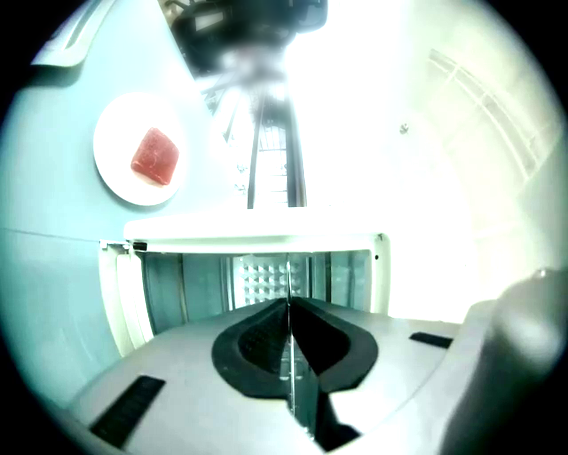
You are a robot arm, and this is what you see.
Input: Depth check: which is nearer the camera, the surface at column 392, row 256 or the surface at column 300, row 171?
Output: Looks like the surface at column 392, row 256.
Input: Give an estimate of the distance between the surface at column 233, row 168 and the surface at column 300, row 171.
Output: It comes to 11.2 inches.
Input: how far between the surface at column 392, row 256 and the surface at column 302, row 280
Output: roughly 10.2 inches
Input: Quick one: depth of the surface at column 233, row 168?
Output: 16.8 inches, roughly.
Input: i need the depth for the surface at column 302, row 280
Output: It's roughly 12.3 inches from the lens.
